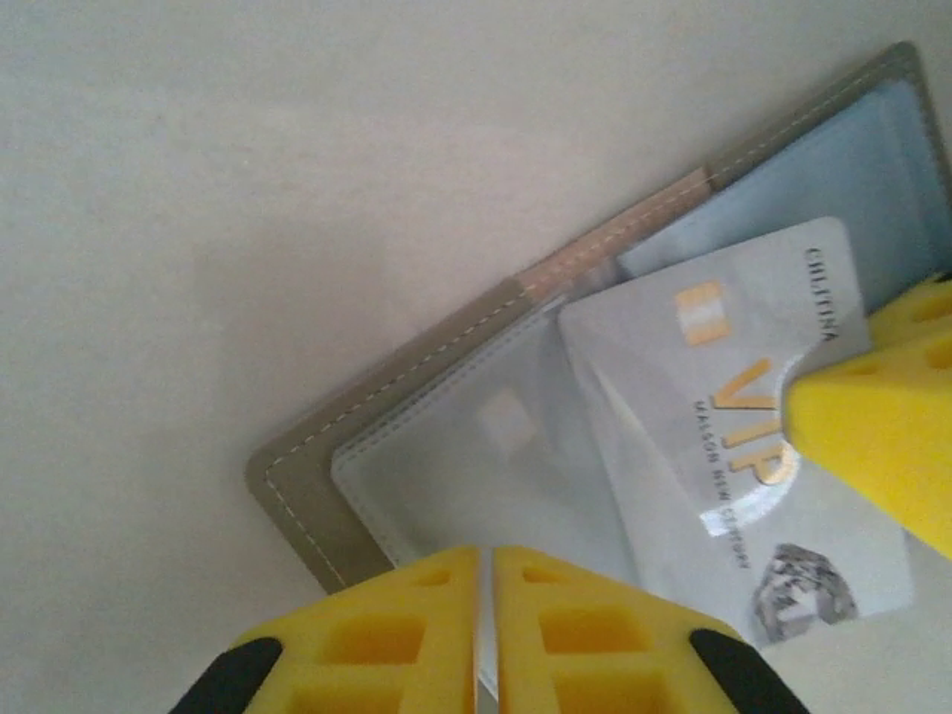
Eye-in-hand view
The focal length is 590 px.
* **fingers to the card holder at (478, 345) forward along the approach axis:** 2.8 centimetres
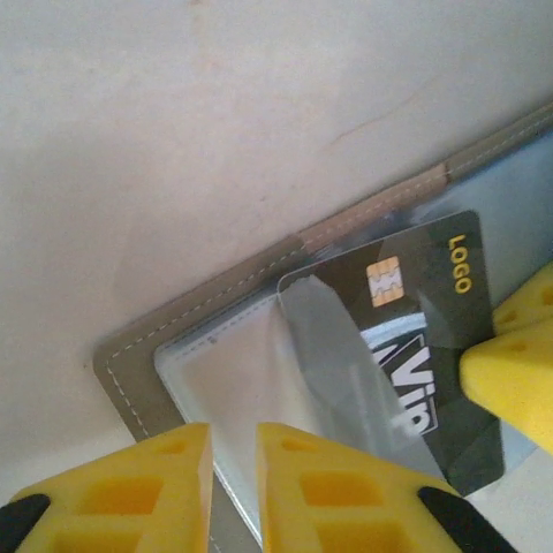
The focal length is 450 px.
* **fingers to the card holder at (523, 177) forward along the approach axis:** 5.7 centimetres
